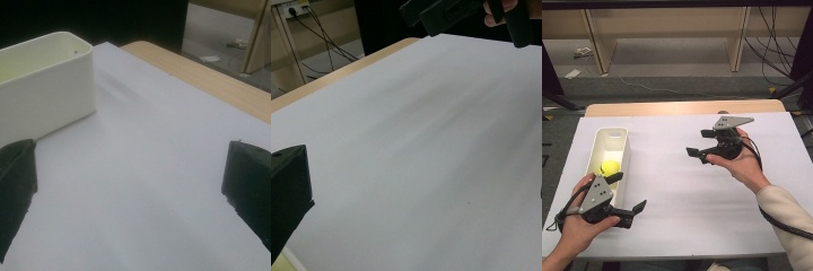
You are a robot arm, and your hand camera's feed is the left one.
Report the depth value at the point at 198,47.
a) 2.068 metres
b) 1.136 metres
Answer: a
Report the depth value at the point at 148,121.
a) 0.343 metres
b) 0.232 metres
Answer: a
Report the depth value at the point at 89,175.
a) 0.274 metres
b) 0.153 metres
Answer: a
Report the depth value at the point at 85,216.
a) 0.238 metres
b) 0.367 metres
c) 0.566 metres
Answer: a
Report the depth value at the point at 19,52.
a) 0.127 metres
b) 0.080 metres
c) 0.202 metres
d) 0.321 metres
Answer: d
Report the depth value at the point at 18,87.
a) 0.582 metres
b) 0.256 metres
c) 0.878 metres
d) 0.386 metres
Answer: b
